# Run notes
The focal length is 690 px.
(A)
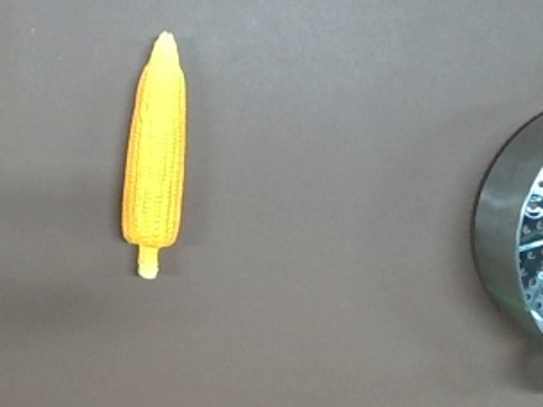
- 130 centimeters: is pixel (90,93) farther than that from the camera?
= No.
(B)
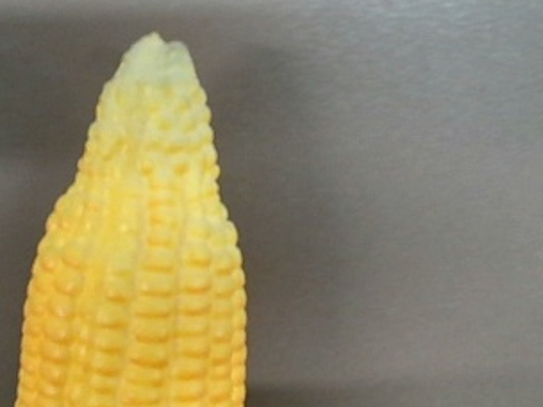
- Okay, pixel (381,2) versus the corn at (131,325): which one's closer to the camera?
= corn at (131,325)
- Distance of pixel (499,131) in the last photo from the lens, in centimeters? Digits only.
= 15.4
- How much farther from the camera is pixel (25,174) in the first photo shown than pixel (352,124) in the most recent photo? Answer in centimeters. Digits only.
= 44.1
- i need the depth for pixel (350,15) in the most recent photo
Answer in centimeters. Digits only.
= 14.5
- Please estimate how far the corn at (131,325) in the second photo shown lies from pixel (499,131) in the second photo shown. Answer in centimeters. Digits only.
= 8.8
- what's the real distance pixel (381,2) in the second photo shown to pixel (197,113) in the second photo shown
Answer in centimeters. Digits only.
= 4.7
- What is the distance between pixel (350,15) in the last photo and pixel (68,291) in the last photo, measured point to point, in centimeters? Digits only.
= 7.9
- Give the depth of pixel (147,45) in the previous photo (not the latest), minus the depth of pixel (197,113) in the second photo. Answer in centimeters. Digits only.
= 46.5
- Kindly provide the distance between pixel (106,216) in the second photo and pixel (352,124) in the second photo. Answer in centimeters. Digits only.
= 5.9
